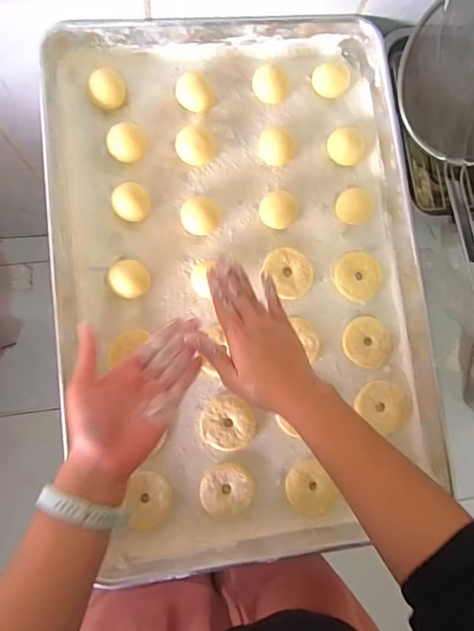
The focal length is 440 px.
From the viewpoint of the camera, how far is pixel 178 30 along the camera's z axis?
1.697 feet

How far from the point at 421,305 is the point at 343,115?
0.261 m

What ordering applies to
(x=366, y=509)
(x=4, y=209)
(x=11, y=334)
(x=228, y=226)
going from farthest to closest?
1. (x=11, y=334)
2. (x=4, y=209)
3. (x=228, y=226)
4. (x=366, y=509)

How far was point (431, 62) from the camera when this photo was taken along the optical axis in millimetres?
555

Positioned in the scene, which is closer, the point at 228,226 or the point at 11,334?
the point at 228,226

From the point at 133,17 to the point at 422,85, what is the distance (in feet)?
1.178

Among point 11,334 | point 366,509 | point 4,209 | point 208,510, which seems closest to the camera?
point 366,509

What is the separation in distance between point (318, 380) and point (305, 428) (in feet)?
0.146

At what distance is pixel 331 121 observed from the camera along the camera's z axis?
0.561 m

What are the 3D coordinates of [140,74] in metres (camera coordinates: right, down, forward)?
(-0.116, -0.291, 0.535)

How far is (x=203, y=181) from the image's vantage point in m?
0.537

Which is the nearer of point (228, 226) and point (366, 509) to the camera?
point (366, 509)

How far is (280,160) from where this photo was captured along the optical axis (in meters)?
0.544

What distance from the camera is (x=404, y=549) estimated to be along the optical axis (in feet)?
1.156

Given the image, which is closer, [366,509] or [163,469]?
[366,509]

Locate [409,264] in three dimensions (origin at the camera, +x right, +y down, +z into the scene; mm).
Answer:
(201, -60, 518)

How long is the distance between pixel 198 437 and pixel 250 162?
335mm

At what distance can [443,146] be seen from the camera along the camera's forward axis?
1.854 ft

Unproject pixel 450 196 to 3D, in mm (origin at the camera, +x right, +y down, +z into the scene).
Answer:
(263, -147, 548)

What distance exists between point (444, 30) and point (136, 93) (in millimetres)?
379

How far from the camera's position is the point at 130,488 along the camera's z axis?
0.483 metres

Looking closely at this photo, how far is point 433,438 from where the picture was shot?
49.8 centimetres

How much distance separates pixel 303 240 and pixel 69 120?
0.309 m
